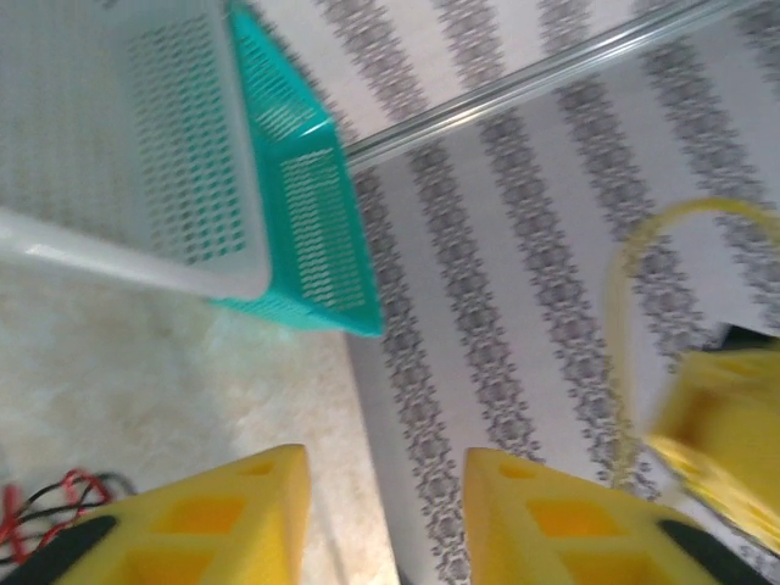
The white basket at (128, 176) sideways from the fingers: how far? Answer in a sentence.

To line the gripper up with the white basket at (128, 176), it needs to move 224 mm left.

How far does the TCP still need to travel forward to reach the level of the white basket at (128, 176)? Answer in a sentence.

The along-axis distance from the fingertips to the white basket at (128, 176) works out to 347 mm.

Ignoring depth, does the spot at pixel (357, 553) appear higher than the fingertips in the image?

No.

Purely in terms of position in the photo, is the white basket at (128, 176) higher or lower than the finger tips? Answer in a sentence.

The white basket at (128, 176) is higher in the photo.

